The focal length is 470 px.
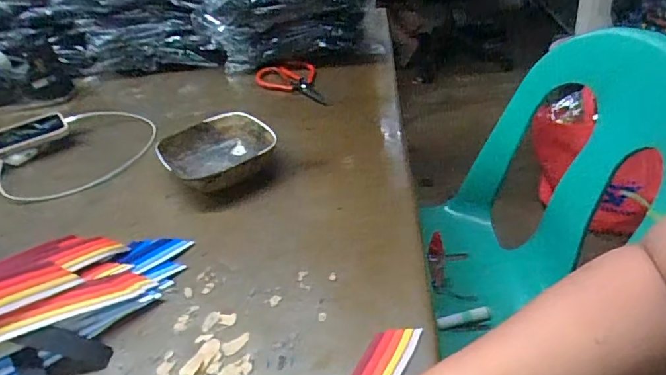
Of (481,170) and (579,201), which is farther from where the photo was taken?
(481,170)

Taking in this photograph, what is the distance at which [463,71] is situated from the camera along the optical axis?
7.573 ft

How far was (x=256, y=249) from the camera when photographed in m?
0.472

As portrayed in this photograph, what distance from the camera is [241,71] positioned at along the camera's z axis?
839 millimetres

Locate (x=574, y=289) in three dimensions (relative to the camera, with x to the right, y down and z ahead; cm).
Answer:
(16.5, 6.9, 32.7)

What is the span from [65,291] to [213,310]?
0.399 feet

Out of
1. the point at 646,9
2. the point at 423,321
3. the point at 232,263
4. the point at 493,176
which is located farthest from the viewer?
the point at 646,9

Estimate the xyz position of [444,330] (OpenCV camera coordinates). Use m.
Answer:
(0.173, 0.221, 0.742)

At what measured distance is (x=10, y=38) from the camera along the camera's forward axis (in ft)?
2.848

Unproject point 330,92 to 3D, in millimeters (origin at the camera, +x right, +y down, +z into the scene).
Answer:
(-4, -149, 741)

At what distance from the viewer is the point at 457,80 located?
223.2 centimetres

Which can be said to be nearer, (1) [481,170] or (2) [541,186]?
(1) [481,170]

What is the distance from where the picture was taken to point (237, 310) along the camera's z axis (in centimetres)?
40.7

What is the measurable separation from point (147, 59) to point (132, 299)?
1.930ft

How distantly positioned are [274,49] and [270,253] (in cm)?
47.0

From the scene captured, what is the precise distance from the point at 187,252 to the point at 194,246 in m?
0.011

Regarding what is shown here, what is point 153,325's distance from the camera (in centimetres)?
40.0

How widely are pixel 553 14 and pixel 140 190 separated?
226.5 cm

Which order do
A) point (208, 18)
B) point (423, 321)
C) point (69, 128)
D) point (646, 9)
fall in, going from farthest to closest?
point (646, 9), point (208, 18), point (69, 128), point (423, 321)

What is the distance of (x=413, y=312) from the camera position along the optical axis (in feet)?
1.264

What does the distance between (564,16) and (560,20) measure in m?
0.024

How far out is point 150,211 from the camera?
55.6 cm

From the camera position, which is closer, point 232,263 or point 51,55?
point 232,263
